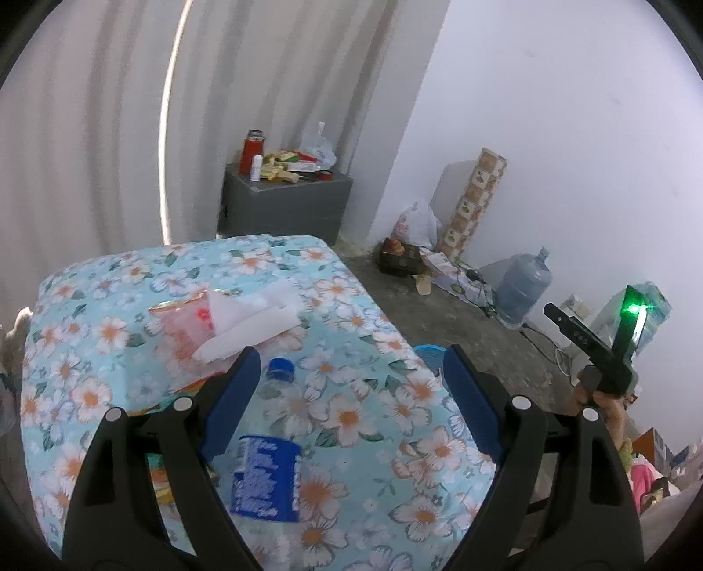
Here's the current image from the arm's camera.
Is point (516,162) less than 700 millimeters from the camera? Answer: no
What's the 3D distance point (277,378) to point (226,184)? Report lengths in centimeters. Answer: 101.7 centimeters
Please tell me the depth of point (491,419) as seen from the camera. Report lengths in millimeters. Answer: 70 millimeters
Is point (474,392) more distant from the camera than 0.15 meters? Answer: no
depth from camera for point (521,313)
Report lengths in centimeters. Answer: 133.1 centimeters
